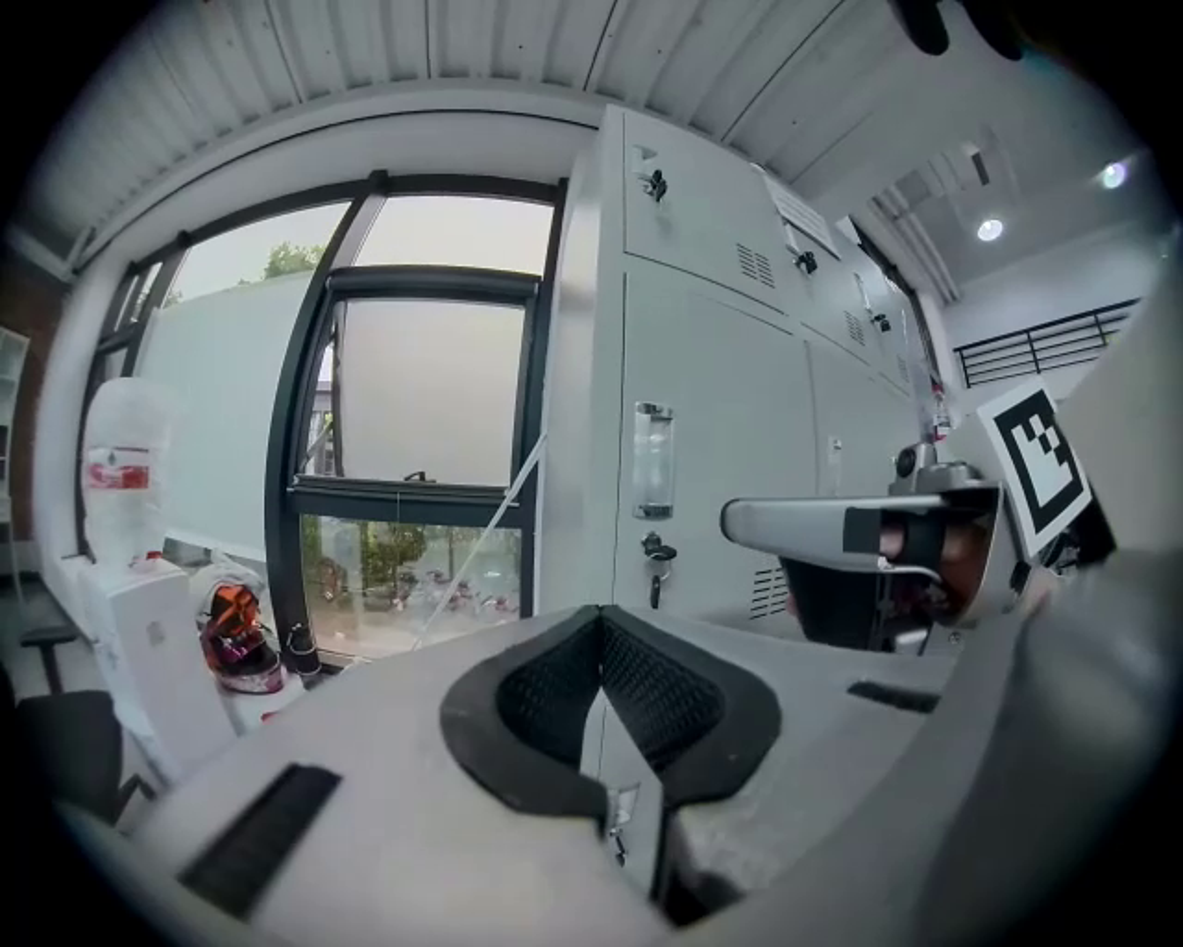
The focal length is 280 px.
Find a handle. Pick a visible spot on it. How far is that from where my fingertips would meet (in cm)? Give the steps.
Where the fingertips would meet: pixel (613, 598), depth ≈ 11.0 cm
Handle: pixel (653, 459), depth ≈ 25.3 cm
Forward = object depth - fingertip depth = 25.3 - 11.0 = 14.3 cm
Right of the fingertips ≈ 4.7 cm
Down from the fingertips ≈ -6.3 cm
Straight-line distance = √(forward² + right² + down²) = √(14.3² + 4.7² + (-6.3)²) = 16.3 cm
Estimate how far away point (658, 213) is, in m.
0.279
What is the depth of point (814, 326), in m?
0.345
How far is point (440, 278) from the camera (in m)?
0.829
